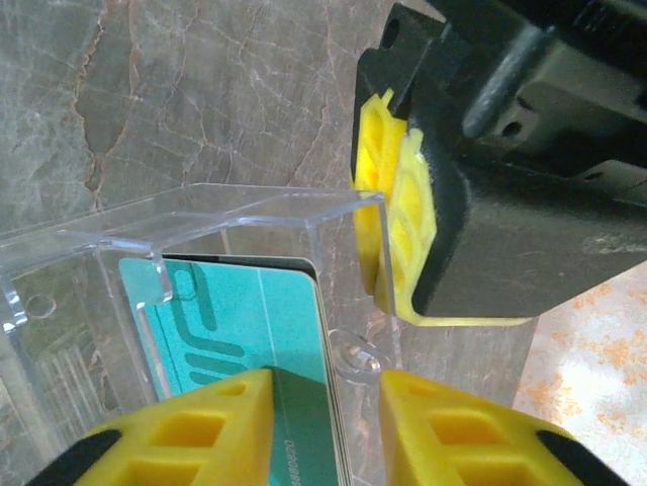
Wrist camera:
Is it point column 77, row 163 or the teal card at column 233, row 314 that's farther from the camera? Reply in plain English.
The more distant is point column 77, row 163.
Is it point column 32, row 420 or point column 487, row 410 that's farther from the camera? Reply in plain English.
The more distant is point column 32, row 420.
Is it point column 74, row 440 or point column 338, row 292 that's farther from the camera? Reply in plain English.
The more distant is point column 338, row 292.
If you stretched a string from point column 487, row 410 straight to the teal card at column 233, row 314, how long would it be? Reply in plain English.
The distance is about 0.054 metres.
